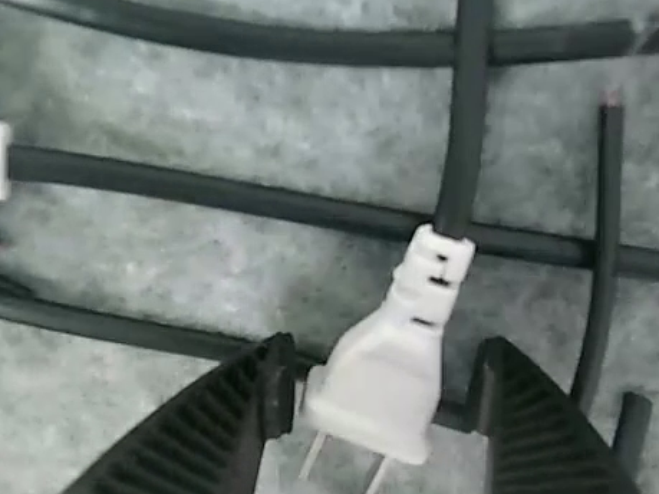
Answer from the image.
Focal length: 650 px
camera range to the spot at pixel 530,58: 97 millimeters
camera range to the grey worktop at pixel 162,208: 108 millimeters
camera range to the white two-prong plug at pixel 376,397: 106 millimeters
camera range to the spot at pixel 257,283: 113 millimeters
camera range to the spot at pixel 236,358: 111 millimeters
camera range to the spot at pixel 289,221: 107 millimeters
